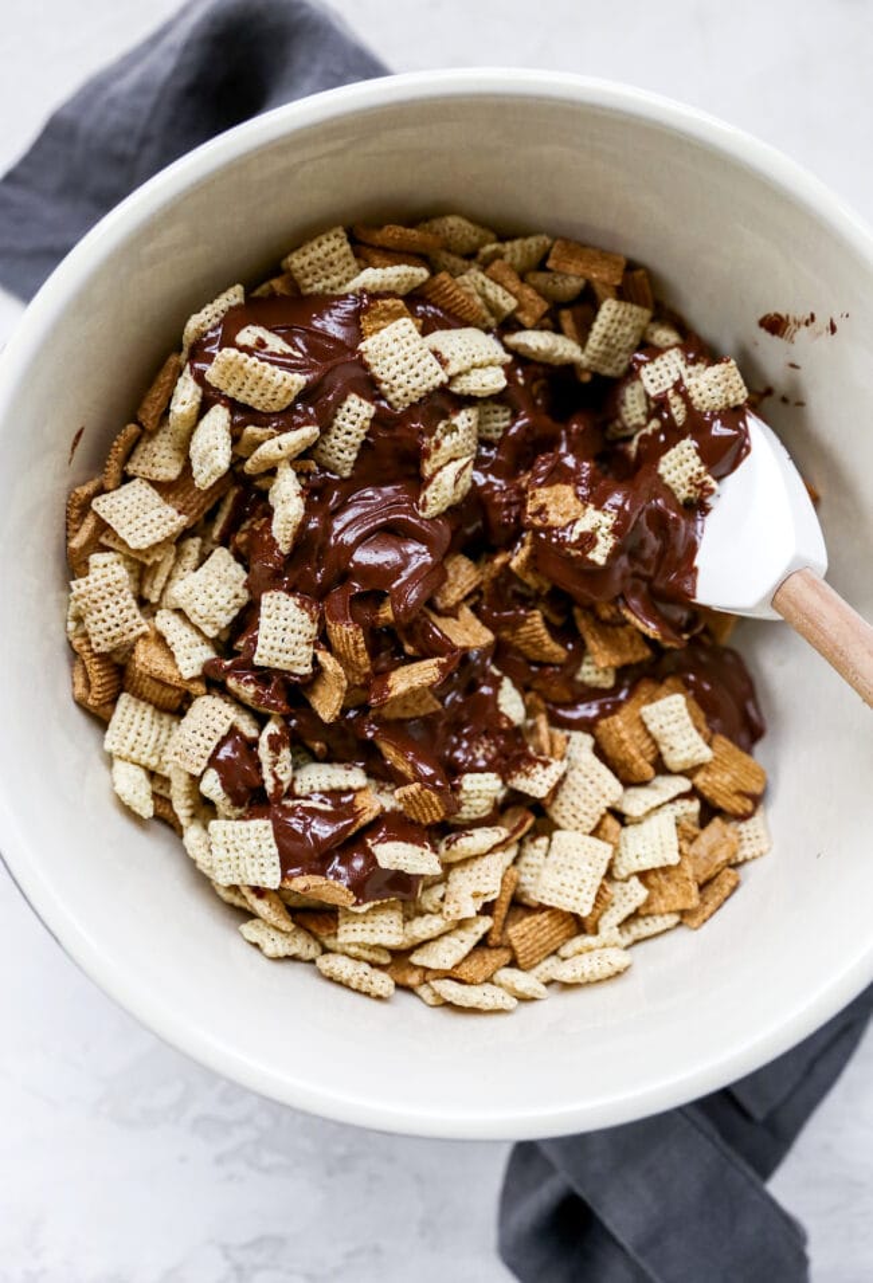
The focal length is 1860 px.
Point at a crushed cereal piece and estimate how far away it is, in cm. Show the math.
Pixel: (254, 380)
Opposite edges: (210, 365), (296, 395)
Size in pixels = sqrt((296 - 210)^2 + (395 - 365)^2) = 91 px
Actual size: about 2.5 cm
Depth = focal length * actual size / size in pixels = 1860 * 2.5 / 91 = 51.1 cm
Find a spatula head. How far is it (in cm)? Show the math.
Pixel: (758, 530)
Opposite edges: (739, 613), (776, 436)
Size in pixels = sqrt((776 - 739)^2 + (613 - 436)^2) = 181 px
Actual size: about 5.2 cm
Depth = focal length * actual size / size in pixels = 1860 * 5.2 / 181 = 53.4 cm
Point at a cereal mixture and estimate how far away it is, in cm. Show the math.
Pixel: (427, 612)
Opposite edges: (357, 226), (497, 1009)
Size in pixels = sqrt((497 - 357)^2 + (1009 - 226)^2) = 795 px
Actual size: about 23.0 cm
Depth = focal length * actual size / size in pixels = 1860 * 23.0 / 795 = 53.8 cm
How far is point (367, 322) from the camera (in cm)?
52.1
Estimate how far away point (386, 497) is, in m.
0.53
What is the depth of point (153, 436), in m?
0.53
